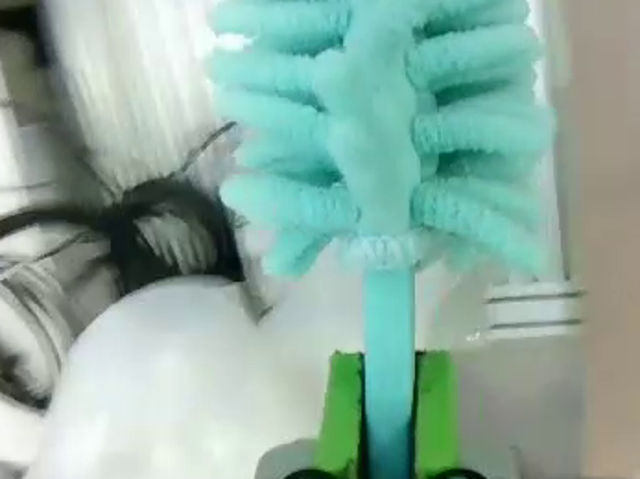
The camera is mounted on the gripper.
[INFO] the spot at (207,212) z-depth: 676 mm
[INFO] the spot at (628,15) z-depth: 360 mm
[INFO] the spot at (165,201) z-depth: 692 mm
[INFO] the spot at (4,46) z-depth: 602 mm
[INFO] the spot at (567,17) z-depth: 373 mm
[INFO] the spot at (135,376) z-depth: 267 mm
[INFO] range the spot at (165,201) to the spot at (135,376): 444 mm
